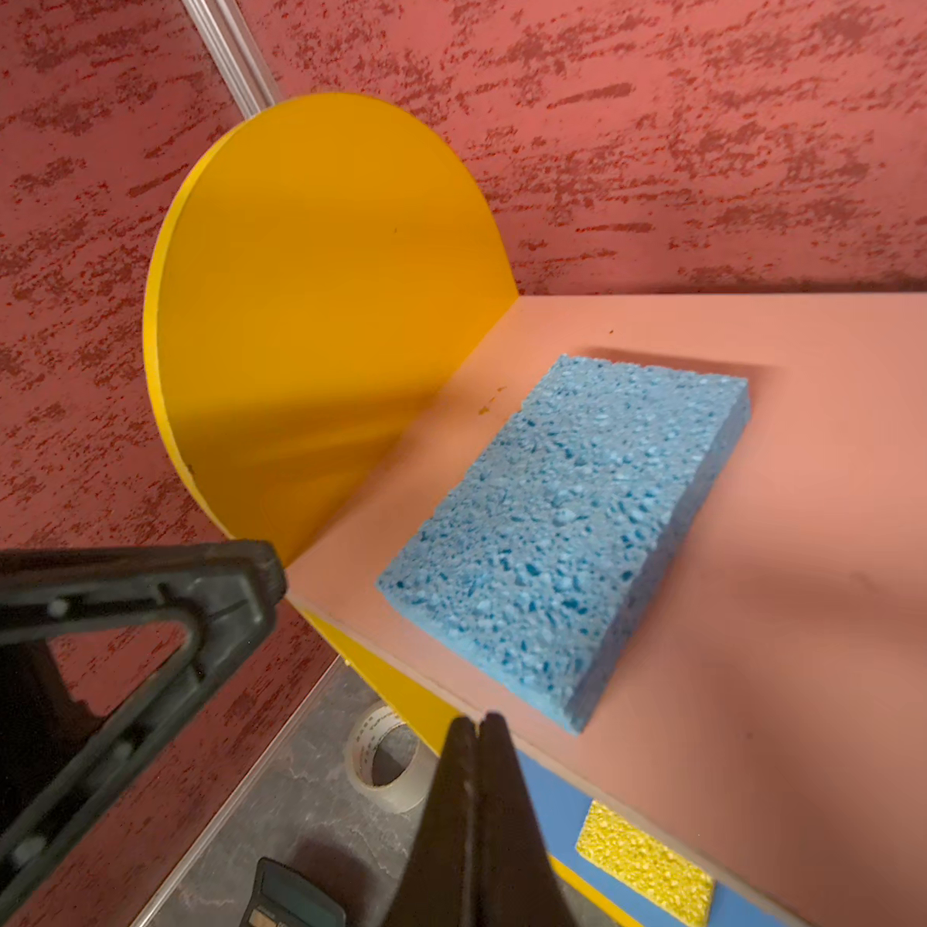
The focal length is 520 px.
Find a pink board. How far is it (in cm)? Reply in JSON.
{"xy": [908, 717], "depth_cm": 11.1}
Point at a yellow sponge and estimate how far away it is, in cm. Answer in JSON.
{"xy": [629, 855], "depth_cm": 31.7}
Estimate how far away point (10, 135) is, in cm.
41.9
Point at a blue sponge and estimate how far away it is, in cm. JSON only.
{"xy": [526, 574], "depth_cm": 15.3}
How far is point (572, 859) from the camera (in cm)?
33.8
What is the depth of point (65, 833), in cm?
8.4
